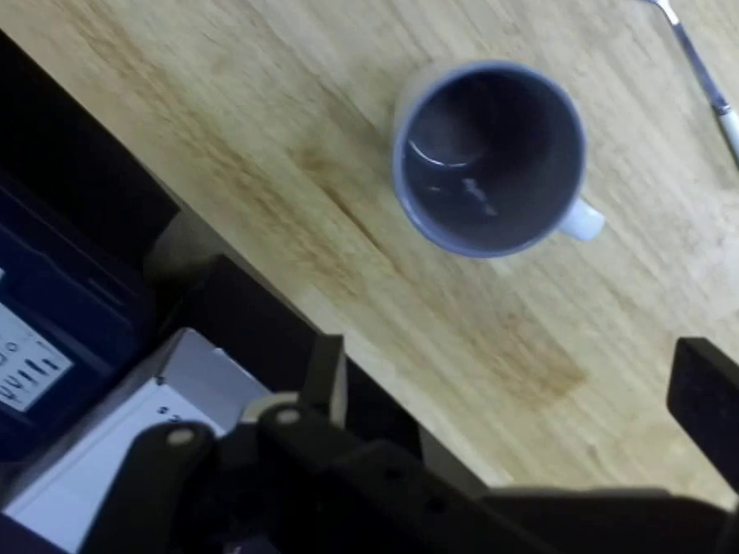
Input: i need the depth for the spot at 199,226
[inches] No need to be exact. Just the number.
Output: 44
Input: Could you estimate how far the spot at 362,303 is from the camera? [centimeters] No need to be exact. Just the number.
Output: 42
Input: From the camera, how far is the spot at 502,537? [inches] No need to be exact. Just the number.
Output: 3
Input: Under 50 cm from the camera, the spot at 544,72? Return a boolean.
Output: True
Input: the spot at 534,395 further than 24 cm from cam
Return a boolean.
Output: True
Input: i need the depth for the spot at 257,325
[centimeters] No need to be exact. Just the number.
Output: 102
